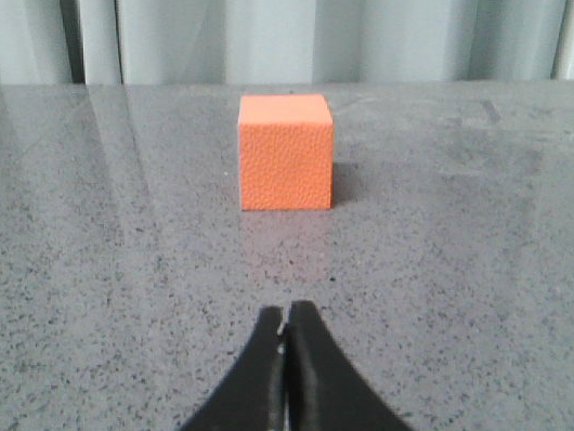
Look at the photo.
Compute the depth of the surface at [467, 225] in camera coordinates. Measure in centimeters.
33.3 centimeters
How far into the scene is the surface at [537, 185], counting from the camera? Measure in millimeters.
385 millimeters
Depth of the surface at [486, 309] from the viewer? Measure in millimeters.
260 millimeters
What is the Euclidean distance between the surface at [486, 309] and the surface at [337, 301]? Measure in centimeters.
7.2 centimeters
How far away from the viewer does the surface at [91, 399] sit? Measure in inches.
8.3 inches
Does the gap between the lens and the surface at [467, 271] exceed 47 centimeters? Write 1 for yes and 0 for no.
0
